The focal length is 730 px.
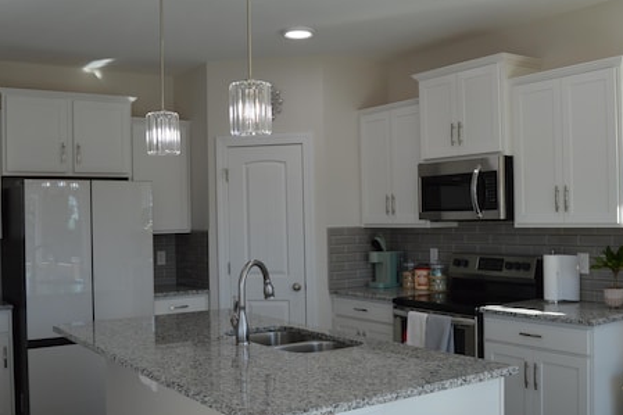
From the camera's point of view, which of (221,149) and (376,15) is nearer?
(376,15)

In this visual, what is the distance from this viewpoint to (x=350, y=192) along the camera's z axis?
5.51m

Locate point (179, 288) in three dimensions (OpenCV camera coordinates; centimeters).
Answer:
(-103, 63, 568)

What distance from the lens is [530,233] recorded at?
15.0 ft

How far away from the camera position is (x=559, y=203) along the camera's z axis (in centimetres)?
405

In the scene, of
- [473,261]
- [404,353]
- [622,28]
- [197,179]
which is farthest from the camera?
[197,179]

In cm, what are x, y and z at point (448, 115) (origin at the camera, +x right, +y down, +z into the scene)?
(87, -58, 459)

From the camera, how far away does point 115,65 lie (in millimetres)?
5676

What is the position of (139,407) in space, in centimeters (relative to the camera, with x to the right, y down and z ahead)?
(-84, 98, 353)

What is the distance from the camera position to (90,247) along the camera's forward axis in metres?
4.91

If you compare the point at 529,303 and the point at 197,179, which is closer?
the point at 529,303

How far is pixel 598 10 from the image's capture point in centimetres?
420

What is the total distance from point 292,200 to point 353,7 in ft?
5.47

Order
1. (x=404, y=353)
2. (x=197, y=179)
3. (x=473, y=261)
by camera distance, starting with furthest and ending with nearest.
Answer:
(x=197, y=179), (x=473, y=261), (x=404, y=353)

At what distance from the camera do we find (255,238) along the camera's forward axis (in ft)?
17.8

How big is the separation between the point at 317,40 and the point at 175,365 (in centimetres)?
291

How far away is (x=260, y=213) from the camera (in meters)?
5.43

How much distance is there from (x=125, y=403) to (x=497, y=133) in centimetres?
257

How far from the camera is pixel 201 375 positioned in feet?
8.15

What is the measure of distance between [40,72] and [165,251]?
5.61ft

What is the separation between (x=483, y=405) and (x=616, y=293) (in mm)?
1733

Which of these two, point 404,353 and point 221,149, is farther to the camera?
point 221,149

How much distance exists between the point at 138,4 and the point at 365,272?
2.63 metres
